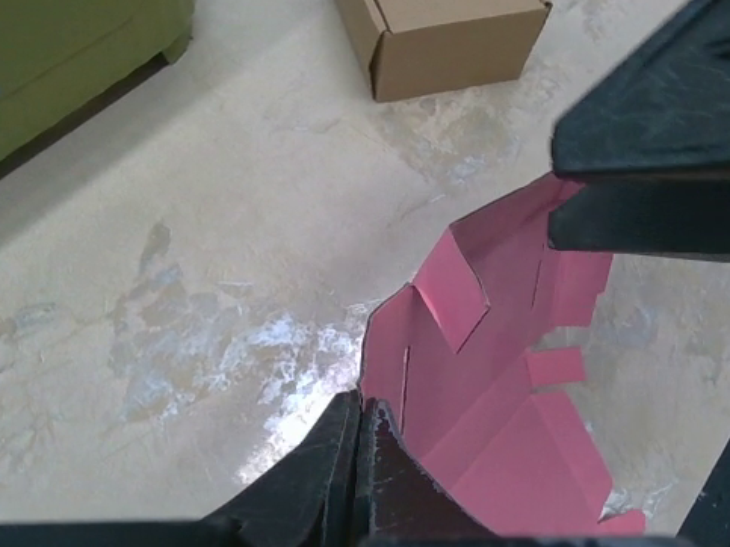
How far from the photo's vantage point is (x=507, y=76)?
0.416 meters

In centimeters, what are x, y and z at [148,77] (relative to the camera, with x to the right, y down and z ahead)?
(-13.9, -12.6, 39.6)

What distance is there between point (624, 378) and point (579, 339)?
0.114 feet

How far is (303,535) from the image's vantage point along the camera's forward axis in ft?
0.215

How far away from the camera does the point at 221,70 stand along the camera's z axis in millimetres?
403

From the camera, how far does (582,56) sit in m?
0.435

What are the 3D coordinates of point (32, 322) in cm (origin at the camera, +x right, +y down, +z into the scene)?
(-17.9, 2.7, 32.4)

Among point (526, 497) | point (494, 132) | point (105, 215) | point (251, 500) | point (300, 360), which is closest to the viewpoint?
point (251, 500)

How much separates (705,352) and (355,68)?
292 mm

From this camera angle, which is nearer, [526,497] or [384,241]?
[526,497]

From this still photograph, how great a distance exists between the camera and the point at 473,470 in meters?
0.290

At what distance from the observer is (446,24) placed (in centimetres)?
35.5

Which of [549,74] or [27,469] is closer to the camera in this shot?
[27,469]

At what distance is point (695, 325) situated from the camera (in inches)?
13.92

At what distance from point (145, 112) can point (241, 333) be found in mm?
161

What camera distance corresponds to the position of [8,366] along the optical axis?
31.3 cm

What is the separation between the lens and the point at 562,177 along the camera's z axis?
11.8cm

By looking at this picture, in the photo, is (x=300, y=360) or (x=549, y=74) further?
(x=549, y=74)

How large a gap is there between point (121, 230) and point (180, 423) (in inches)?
4.73

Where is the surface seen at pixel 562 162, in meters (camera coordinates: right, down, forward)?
(0.039, -0.022, 0.117)

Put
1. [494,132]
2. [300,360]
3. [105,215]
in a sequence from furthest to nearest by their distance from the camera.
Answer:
[494,132]
[105,215]
[300,360]

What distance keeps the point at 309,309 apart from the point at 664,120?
0.250 m

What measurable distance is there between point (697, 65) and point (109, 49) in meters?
0.321
